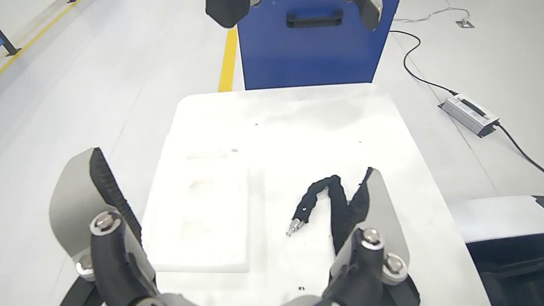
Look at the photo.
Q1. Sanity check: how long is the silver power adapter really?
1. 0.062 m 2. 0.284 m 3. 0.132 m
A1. 2

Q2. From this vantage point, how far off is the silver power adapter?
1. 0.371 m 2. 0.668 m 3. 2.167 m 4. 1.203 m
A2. 4

